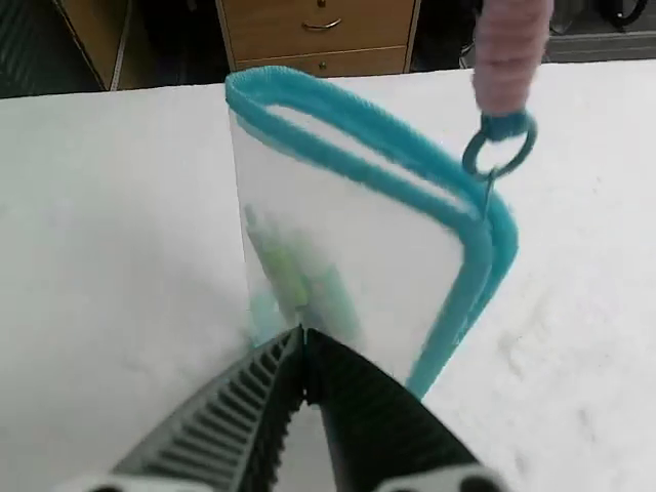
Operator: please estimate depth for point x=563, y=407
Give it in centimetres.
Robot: about 30.6 cm
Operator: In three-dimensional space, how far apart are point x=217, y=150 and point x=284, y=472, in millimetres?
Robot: about 288 mm
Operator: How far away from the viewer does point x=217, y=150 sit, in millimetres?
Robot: about 442 mm
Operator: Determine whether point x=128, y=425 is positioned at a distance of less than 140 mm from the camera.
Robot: no
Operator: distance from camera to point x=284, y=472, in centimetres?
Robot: about 29.8 cm
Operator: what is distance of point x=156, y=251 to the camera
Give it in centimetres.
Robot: about 38.6 cm
